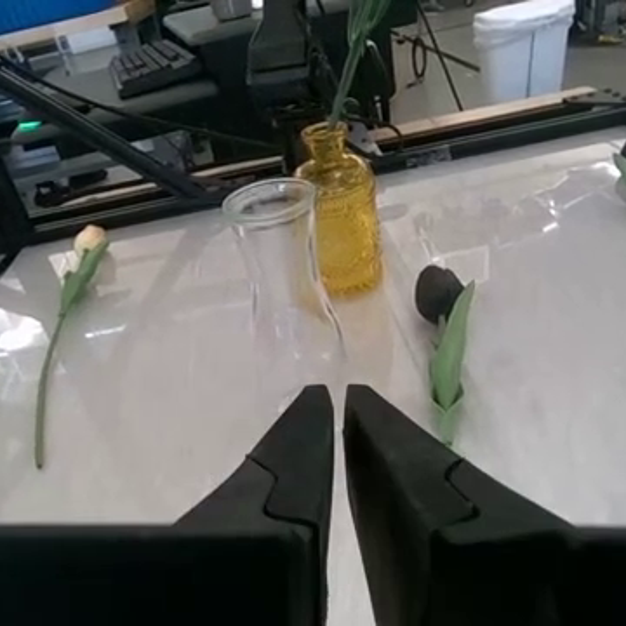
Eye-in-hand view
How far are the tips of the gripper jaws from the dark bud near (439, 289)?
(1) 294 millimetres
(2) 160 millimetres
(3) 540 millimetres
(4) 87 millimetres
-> 1
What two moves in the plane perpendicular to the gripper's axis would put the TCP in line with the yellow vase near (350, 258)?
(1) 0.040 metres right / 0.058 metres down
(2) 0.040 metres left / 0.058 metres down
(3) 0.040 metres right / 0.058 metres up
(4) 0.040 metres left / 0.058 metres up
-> 1
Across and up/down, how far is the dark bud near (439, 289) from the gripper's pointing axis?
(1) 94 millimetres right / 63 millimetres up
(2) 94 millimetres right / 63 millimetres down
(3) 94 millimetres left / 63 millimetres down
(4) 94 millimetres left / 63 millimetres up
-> 2
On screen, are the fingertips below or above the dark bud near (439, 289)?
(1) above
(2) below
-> 2
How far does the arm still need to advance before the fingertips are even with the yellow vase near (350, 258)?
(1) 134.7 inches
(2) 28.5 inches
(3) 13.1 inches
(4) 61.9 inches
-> 3
